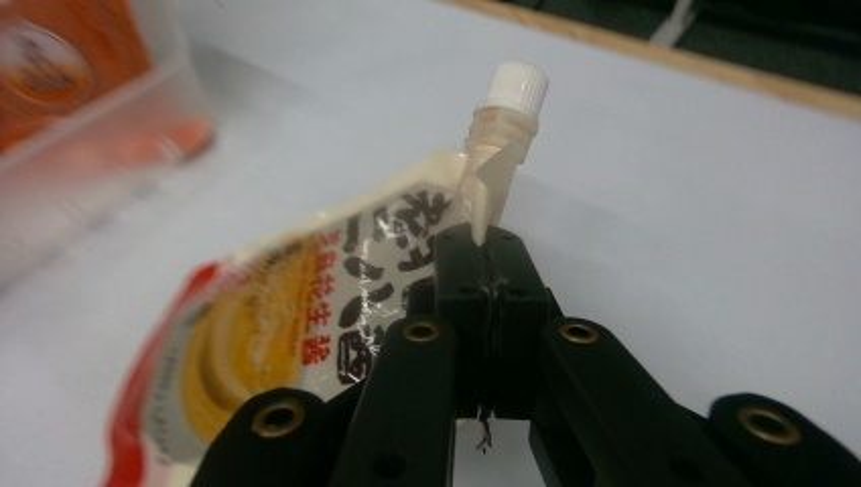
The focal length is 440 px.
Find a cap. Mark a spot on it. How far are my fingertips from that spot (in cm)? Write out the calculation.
Where the fingertips would meet: at (464, 268), depth: about 11.2 cm
Cap: at (518, 86), depth: about 10.3 cm
Ahead = object depth - fingertip depth = 10.3 - 11.2 = -0.9 cm
Right of the fingertips: about 1.2 cm
Down from the fingertips: about -4.3 cm
Distance = sqrt(ahead^2 + right^2 + down^2) = sqrt((-0.9)^2 + 1.2^2 + (-4.3)^2) = 4.6 cm
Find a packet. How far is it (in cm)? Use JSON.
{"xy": [356, 258], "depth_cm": 12.1}
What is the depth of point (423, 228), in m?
0.117
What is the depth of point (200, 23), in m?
0.324
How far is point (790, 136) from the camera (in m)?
0.220
